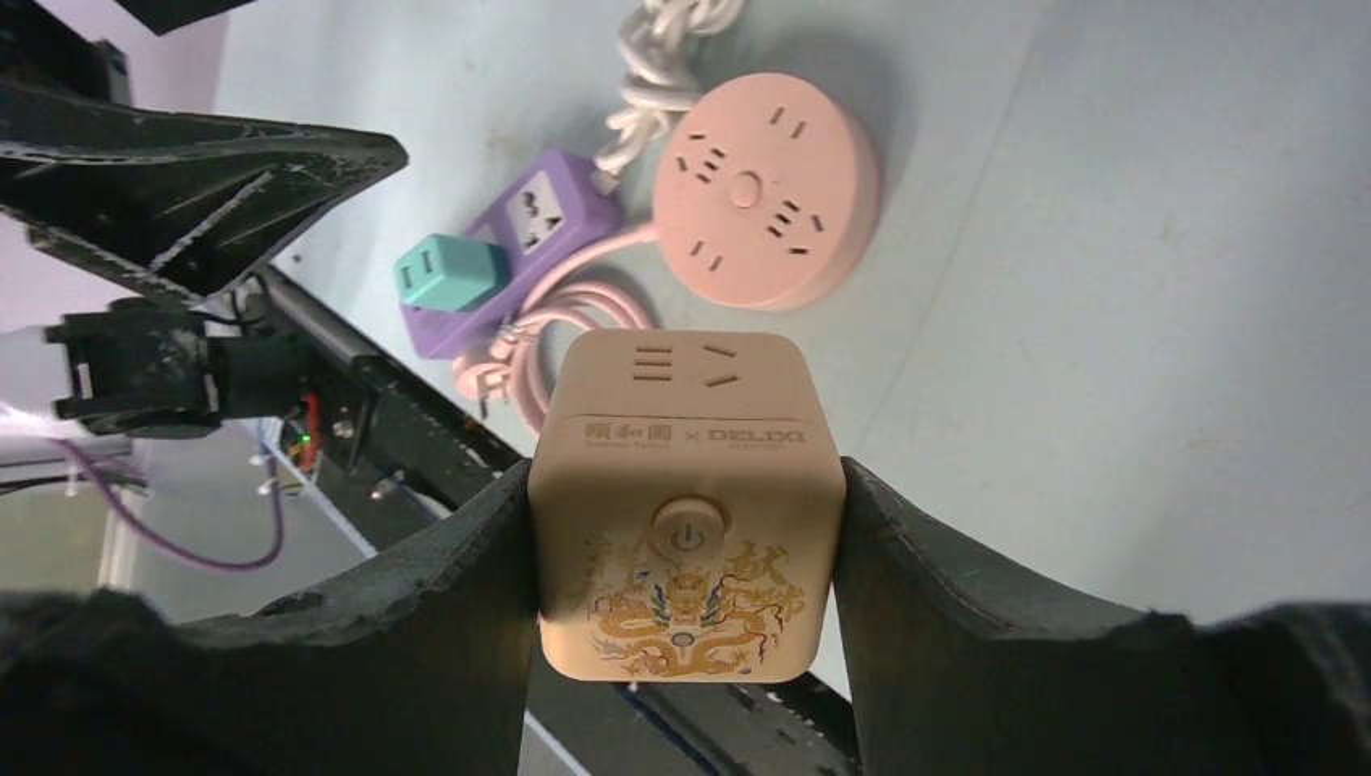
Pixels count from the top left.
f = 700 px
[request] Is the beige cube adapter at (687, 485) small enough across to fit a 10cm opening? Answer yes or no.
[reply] Yes
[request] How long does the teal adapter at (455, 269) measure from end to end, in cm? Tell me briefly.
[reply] End to end, the teal adapter at (455, 269) spans about 5.7cm.
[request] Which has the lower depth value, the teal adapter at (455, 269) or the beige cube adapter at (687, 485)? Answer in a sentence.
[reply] Comparing the teal adapter at (455, 269) and the beige cube adapter at (687, 485), the smaller distance from the camera belongs to the beige cube adapter.
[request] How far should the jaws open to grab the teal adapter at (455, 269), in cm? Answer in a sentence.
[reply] To fit around the teal adapter at (455, 269), the fingers should spread 4.0cm.
